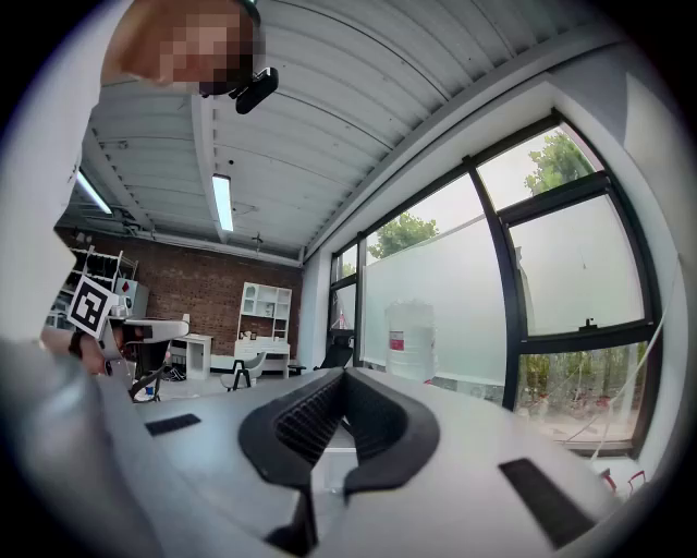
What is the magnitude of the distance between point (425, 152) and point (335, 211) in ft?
5.090

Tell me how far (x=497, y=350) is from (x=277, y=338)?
3.534 meters

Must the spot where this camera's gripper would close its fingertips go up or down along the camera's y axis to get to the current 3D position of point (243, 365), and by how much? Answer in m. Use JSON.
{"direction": "down", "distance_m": 1.015}

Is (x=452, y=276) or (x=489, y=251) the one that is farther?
(x=452, y=276)

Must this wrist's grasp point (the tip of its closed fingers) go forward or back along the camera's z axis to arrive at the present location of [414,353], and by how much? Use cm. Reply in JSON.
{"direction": "forward", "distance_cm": 63.4}

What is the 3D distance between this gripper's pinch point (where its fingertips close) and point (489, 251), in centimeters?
136.9

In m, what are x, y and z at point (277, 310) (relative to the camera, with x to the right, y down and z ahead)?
(-1.524, 0.546, 3.336)

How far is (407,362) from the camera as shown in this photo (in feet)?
2.456

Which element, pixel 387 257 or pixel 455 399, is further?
pixel 387 257

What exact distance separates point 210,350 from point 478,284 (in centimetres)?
426.4

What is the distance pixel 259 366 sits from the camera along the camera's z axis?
1644 millimetres

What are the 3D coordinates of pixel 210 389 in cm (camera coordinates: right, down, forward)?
(-228.3, 174.2, 196.8)

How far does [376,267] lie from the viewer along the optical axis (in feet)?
6.913

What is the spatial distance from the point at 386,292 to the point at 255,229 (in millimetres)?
2769

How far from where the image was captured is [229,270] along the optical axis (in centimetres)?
313.5

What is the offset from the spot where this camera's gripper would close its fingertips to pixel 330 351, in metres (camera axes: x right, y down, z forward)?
(-0.237, 0.855, 2.027)

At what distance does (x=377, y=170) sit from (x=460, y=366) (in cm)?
202.5

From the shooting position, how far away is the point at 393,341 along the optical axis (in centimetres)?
83.7

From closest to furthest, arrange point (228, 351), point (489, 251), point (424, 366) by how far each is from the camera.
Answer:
1. point (424, 366)
2. point (489, 251)
3. point (228, 351)

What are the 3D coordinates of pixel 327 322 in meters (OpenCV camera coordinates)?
(-0.386, 0.683, 2.934)

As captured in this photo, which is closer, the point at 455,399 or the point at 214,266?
the point at 455,399

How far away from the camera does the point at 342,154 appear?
149.2cm

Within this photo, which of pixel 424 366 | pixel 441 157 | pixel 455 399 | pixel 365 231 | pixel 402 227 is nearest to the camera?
pixel 455 399

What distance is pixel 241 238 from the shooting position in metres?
3.192

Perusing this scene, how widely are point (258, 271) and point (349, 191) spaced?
2663 mm

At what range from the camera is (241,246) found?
327.7cm

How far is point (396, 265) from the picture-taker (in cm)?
178.6
